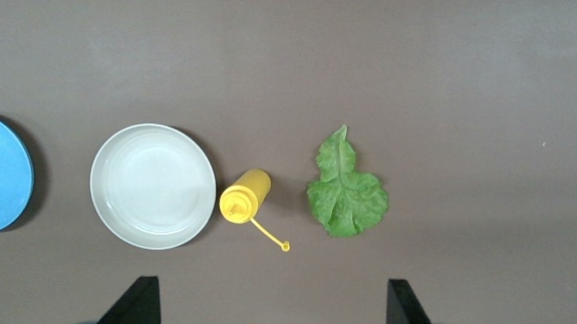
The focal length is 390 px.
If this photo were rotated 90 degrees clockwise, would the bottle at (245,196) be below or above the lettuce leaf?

Above

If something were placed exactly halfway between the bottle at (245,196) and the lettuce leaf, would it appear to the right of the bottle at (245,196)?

Yes

